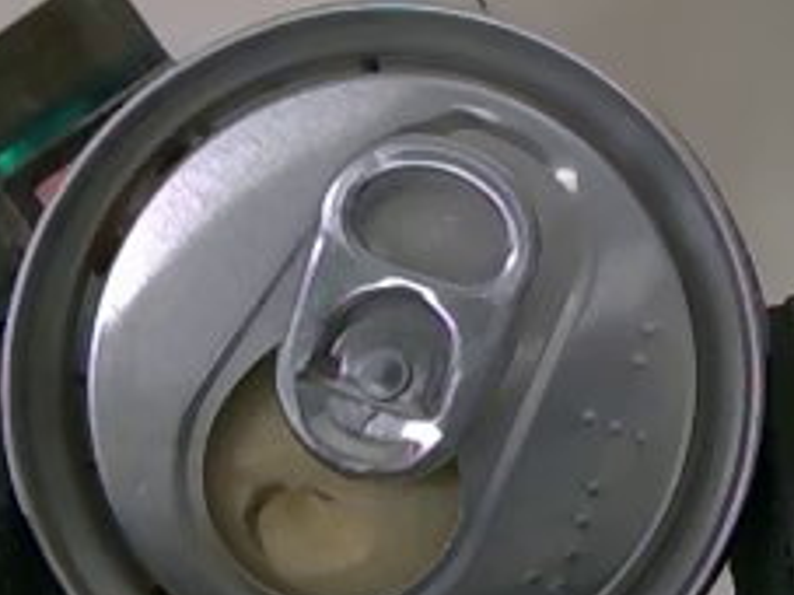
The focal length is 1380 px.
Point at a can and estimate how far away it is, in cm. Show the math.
Position in the image: (386, 337)
Edge pixels: (5, 385), (760, 385)
Apparent size = 760 - 5 = 755 px
Real size: about 5.3 cm
Distance from the camera = focal length * real size / apparent size = 1380 * 5.3 / 755 = 9.7 cm
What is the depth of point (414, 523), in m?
0.096
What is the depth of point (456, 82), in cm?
9.9
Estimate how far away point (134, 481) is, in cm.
9.5
